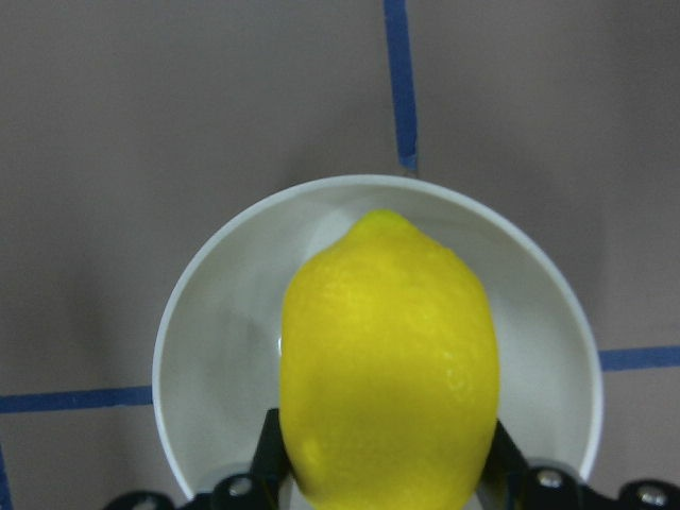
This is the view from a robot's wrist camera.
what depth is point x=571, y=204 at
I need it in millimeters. 218 millimetres
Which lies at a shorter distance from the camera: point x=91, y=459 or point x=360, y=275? Point x=360, y=275
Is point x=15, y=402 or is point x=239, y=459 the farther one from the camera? Point x=15, y=402
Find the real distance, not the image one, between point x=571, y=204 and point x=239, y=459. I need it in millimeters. 178 millimetres
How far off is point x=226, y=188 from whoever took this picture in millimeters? 236 millimetres
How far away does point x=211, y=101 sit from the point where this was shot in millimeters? 232 millimetres
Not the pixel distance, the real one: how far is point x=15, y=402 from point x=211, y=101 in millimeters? 192 millimetres
